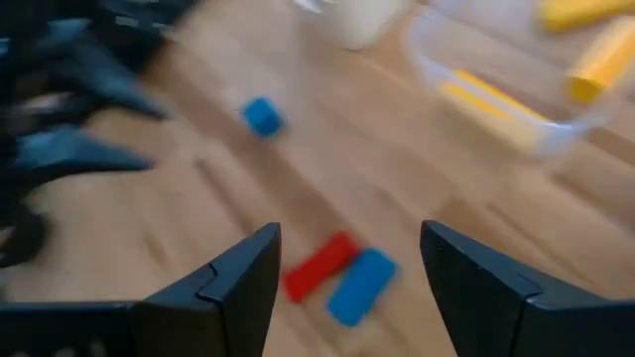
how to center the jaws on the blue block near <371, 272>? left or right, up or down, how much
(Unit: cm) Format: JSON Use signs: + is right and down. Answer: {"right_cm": 2.9, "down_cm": 10.3}
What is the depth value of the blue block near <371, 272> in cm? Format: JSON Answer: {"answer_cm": 25.5}
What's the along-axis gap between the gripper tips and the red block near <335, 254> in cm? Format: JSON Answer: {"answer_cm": 14.5}
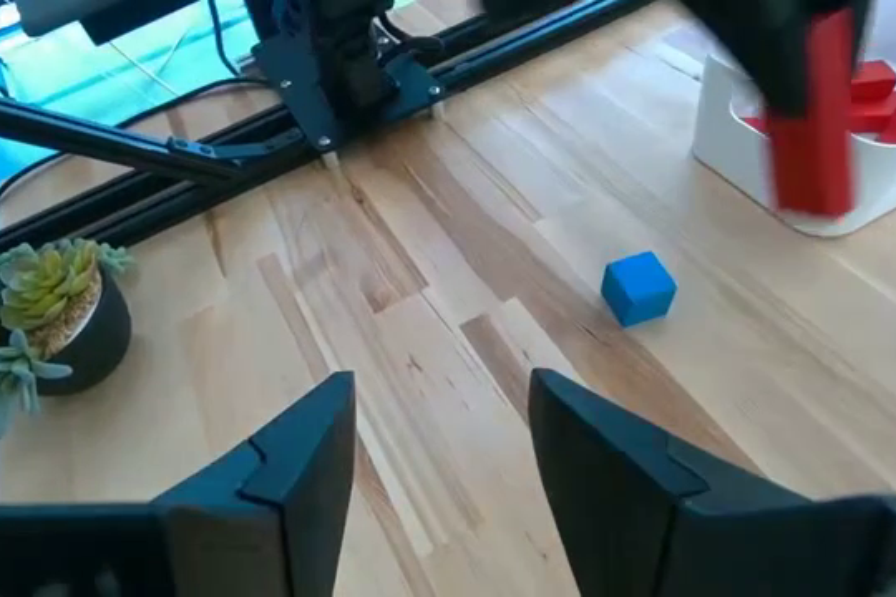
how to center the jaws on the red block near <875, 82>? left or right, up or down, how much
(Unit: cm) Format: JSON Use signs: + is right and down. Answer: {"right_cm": 32.2, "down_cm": -6.8}
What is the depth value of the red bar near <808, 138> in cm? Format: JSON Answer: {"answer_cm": 19.4}
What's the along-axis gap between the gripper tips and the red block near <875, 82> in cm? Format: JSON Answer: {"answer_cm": 30.4}
